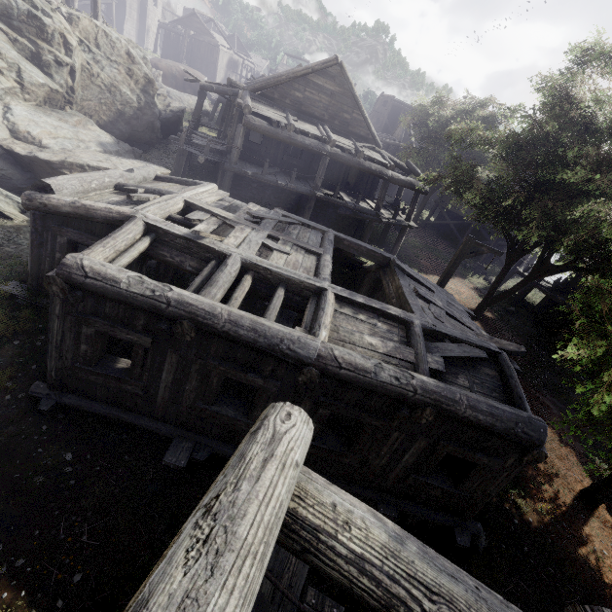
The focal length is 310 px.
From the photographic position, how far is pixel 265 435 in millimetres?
1876

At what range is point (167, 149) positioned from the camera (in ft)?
73.6

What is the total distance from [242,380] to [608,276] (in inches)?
353

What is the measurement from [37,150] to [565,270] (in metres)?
23.9

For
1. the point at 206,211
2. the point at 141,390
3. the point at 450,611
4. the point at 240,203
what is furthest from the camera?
the point at 240,203

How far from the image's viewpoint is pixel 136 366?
226 inches

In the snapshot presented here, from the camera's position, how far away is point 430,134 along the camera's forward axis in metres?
27.6

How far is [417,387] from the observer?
17.6 ft

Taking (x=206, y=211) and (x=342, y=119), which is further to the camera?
(x=342, y=119)

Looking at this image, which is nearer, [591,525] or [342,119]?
[591,525]

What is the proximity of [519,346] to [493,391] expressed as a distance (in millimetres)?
2912

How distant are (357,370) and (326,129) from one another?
15730 mm

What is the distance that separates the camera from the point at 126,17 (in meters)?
54.3

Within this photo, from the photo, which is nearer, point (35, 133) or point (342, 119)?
point (35, 133)

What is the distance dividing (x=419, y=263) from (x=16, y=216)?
73.1 ft

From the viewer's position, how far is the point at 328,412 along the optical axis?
5.79m

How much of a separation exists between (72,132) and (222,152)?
6.57 metres

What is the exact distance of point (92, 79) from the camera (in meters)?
16.3

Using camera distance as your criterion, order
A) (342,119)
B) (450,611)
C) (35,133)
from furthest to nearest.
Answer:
(342,119) > (35,133) > (450,611)

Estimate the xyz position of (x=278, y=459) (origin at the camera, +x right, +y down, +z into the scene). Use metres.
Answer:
(-0.15, 0.85, 1.72)

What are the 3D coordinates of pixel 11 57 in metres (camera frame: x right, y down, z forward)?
(-11.58, -9.75, 12.16)

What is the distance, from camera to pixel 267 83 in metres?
16.1

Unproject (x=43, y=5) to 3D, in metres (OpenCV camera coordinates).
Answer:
(-11.40, -13.05, 13.42)
